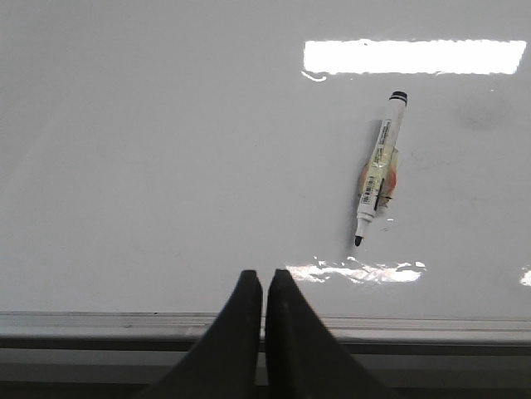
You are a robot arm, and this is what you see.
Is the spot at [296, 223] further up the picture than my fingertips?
yes
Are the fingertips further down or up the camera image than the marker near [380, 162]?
down
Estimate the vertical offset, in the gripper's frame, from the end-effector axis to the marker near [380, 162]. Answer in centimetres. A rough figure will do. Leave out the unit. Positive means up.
-3
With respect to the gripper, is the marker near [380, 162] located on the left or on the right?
right
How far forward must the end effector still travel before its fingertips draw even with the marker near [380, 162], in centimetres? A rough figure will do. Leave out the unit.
22
